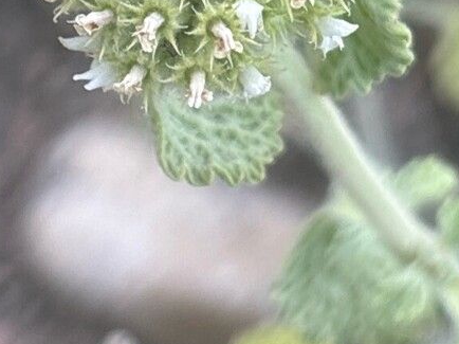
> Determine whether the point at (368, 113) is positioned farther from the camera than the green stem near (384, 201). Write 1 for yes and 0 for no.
1
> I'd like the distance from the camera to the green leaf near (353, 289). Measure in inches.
4.0
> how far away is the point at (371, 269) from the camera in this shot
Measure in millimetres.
101
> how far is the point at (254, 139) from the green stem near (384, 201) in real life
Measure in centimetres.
1.3
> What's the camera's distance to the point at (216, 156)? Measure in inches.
3.5
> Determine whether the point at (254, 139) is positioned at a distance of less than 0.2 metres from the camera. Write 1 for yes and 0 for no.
1
